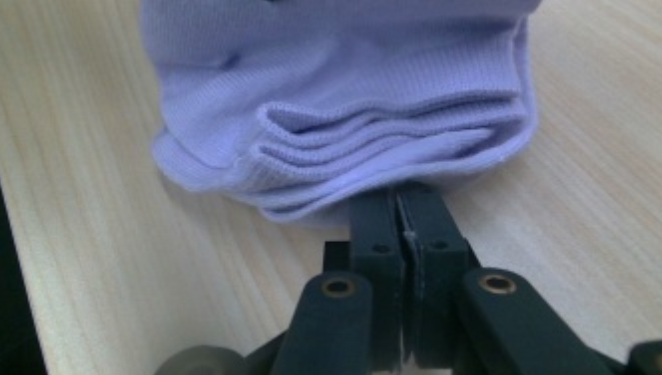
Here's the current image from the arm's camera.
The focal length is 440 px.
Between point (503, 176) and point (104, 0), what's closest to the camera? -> point (503, 176)
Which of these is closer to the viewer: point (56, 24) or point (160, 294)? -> point (160, 294)
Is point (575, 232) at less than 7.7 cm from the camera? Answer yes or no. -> no
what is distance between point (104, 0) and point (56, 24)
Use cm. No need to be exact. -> 2
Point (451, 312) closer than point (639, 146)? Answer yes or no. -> yes
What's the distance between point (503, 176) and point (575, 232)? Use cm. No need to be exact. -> 2
